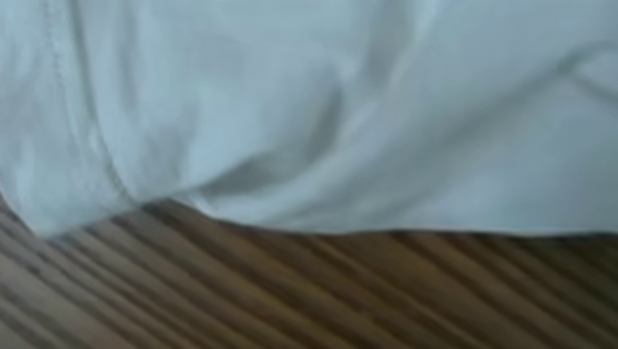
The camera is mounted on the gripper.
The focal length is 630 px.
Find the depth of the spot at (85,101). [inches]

about 6.8 in

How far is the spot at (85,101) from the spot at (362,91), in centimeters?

about 7.6 cm

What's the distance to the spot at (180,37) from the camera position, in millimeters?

about 165 mm

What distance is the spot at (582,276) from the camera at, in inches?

about 6.5 in

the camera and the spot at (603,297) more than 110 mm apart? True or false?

true

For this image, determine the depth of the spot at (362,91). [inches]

about 6.4 in

